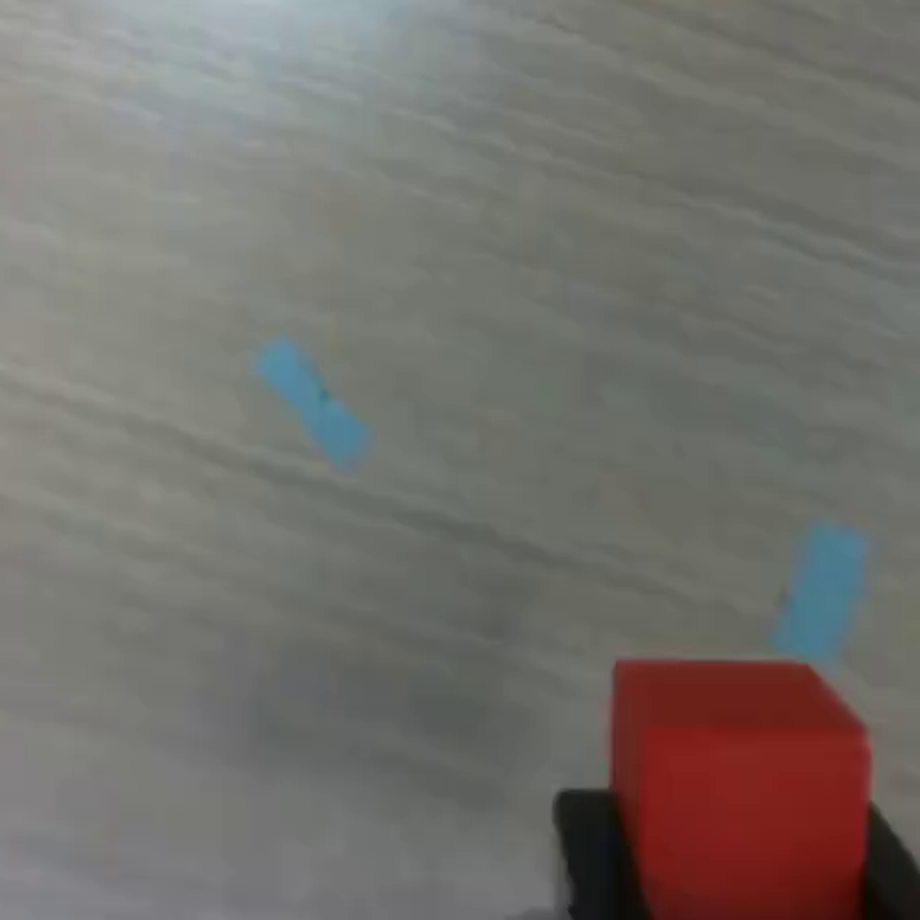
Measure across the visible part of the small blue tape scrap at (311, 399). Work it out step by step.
True size: about 2.4 cm
Opposite edges: (267, 346), (358, 457)
Size in pixels = sqrt((358 - 267)^2 + (457 - 346)^2) = 144 px
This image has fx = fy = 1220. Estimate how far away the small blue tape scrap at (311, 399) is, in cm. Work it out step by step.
Depth = focal length * true size / size in pixels = 1220 * 2.4 / 144 = 20.3 cm
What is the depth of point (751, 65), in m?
0.191
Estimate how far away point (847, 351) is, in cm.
20.0
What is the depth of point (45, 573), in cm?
21.5
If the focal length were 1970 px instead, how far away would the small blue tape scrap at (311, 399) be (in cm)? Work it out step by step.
Depth = focal length * true size / size in pixels = 1970 * 2.4 / 144 = 32.8 cm
